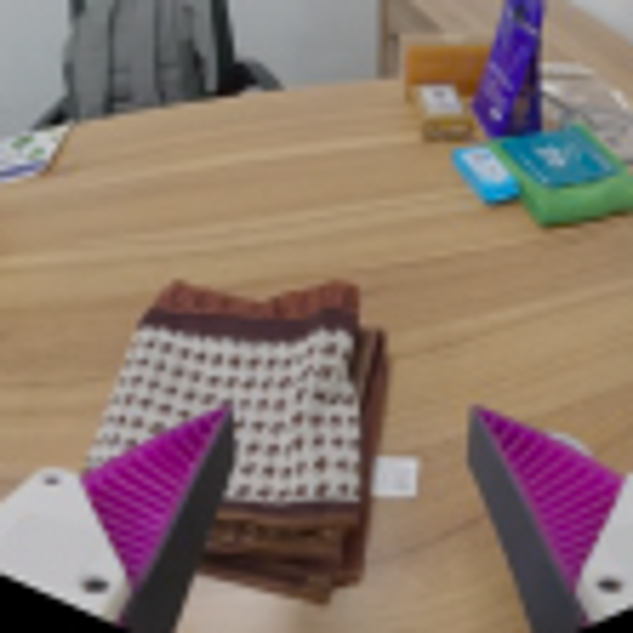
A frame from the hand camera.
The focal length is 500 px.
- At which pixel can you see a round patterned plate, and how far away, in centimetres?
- I can't find the round patterned plate in this picture.
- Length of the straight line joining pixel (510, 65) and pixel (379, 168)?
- 21 cm
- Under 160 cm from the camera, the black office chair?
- yes
